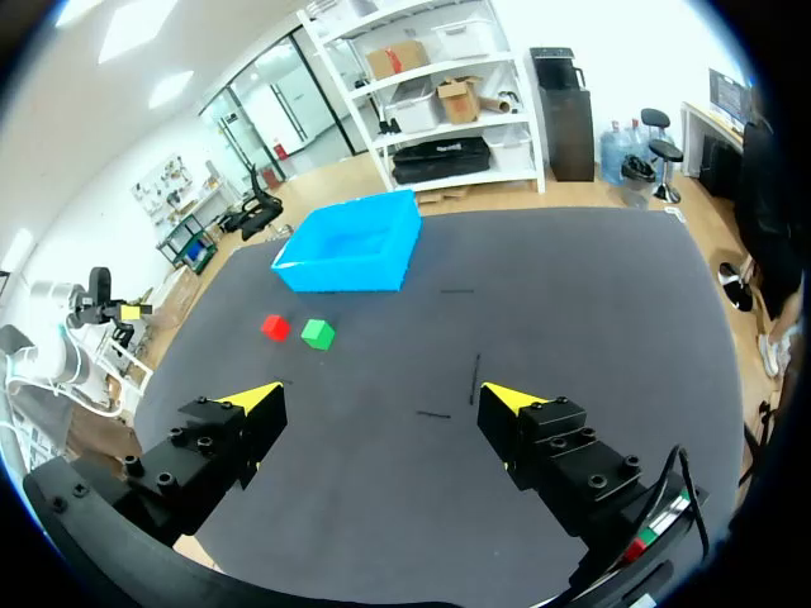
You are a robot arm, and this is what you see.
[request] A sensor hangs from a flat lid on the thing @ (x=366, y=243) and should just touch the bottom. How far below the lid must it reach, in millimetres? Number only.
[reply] 70
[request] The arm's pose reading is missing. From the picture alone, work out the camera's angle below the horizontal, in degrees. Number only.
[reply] 47
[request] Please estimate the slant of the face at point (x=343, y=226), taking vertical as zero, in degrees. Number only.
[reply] 7
